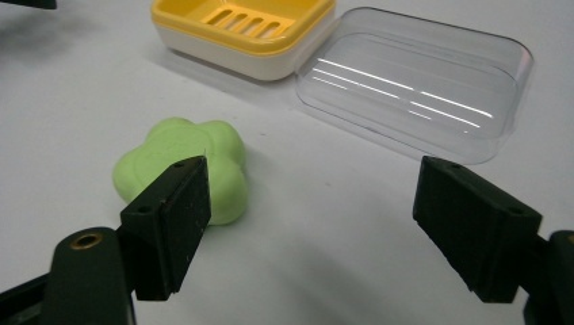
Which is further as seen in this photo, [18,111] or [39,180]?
[18,111]

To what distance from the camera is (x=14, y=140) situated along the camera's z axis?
0.204 metres

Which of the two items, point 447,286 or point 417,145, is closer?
point 447,286

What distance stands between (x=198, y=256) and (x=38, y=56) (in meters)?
0.263

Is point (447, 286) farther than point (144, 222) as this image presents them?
Yes

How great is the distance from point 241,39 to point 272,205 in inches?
4.26

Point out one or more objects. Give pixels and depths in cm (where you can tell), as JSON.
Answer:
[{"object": "green flower-shaped soap", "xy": [179, 141], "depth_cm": 14.2}, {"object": "yellow soap dish", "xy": [243, 26], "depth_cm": 24.7}, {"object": "clear plastic lid", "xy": [418, 87]}]

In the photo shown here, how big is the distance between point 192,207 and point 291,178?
0.089m

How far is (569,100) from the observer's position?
180 millimetres

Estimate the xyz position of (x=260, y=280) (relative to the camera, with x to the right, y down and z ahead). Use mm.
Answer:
(-12, 54, 134)

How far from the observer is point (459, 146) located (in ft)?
0.545

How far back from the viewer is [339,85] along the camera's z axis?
0.673 feet

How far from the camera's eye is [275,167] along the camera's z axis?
17.1 cm

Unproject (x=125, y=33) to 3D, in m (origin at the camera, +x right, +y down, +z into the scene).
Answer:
(-0.153, -0.123, 0.278)

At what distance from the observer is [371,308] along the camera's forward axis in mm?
124

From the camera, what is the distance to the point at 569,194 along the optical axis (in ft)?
0.476

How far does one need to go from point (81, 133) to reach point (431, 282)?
22.9cm

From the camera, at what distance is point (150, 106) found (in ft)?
0.696
